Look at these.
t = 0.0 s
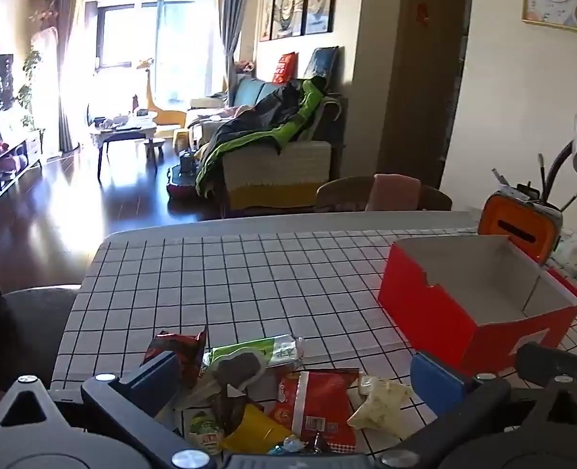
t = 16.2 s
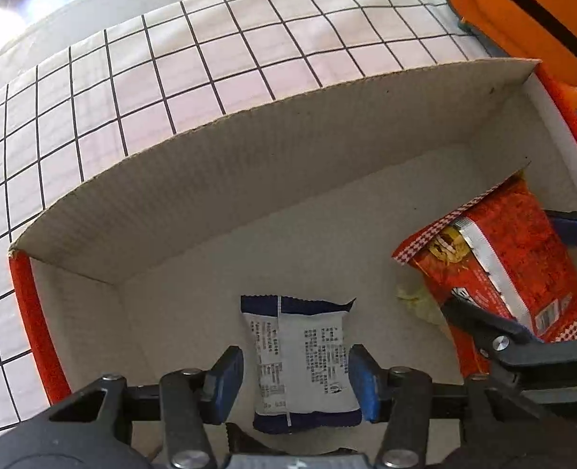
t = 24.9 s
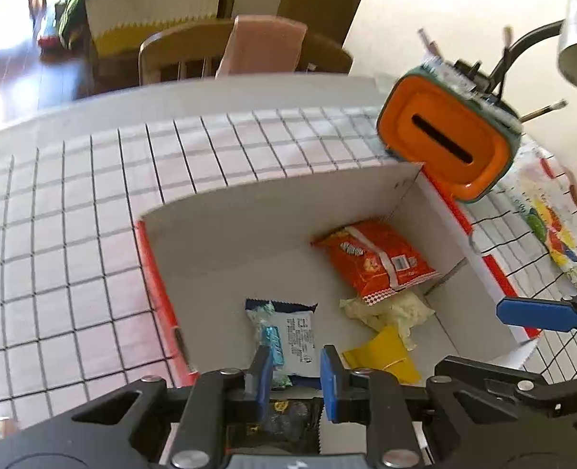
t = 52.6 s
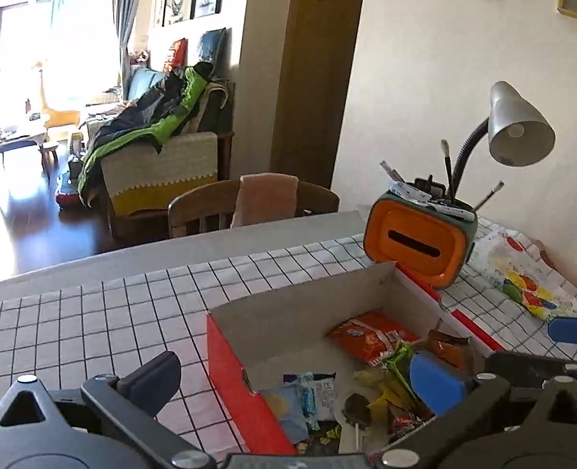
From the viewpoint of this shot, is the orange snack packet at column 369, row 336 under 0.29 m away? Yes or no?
No
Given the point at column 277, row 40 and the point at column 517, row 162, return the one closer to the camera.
The point at column 517, row 162
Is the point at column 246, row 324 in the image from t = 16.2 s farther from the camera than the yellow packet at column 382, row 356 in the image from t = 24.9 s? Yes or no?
No
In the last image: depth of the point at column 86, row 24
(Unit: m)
3.3 m
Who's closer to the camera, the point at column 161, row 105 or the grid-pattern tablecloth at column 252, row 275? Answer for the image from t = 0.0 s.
The grid-pattern tablecloth at column 252, row 275
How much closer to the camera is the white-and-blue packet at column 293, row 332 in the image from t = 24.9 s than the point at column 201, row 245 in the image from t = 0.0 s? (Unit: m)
0.4 m
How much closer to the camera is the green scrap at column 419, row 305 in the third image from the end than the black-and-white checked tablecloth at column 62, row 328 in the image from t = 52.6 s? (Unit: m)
0.2 m
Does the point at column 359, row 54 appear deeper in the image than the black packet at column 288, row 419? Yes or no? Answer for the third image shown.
Yes
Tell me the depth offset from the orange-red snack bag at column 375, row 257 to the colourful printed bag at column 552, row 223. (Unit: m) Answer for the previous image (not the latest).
0.2 m
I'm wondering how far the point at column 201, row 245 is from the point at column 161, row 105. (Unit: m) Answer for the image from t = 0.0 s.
4.3 m
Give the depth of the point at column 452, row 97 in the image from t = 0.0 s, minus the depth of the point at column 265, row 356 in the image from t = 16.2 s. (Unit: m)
2.4 m
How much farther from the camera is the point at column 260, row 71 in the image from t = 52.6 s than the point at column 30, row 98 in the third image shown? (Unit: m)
0.5 m
